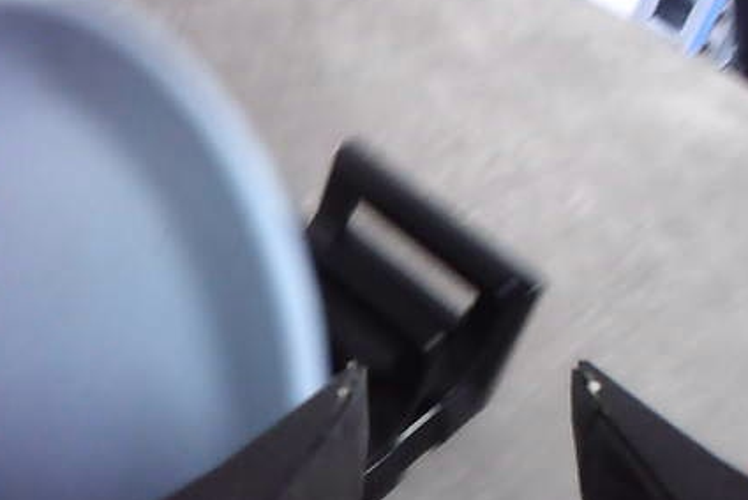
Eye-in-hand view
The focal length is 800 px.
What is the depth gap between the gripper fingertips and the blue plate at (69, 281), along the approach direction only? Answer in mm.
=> 87 mm
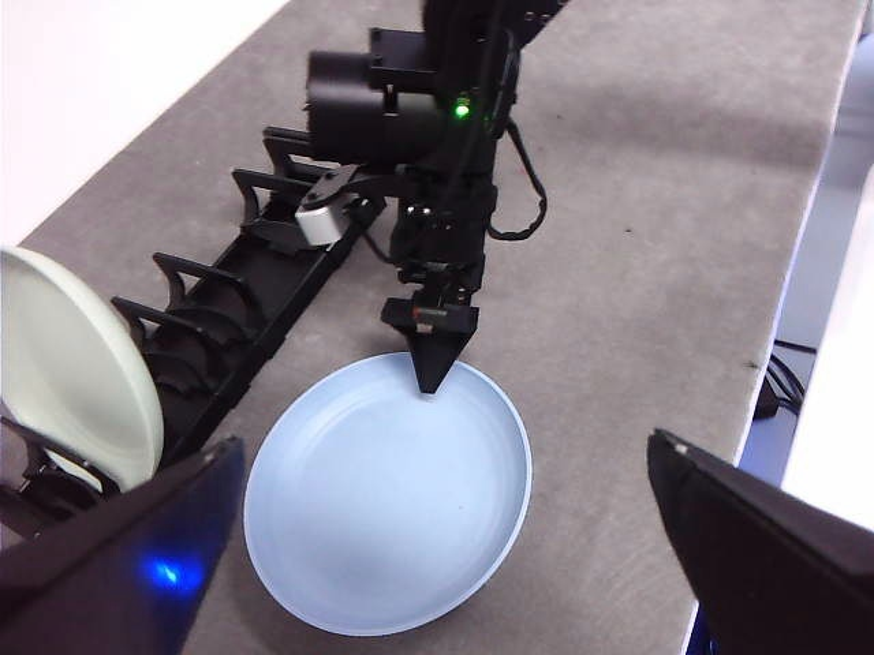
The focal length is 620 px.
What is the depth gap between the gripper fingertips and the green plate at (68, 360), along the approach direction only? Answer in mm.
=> 311 mm
